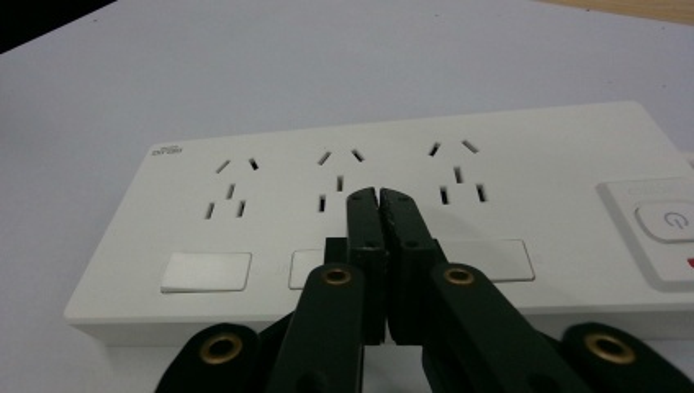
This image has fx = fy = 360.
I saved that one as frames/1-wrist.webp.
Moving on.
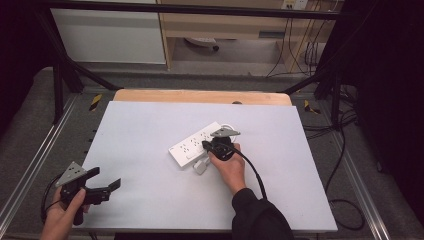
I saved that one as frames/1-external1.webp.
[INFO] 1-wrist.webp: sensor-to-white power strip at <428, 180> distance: 0.130 m
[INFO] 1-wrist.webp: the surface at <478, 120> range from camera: 0.146 m
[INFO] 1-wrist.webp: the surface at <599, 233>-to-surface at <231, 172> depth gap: 0.039 m
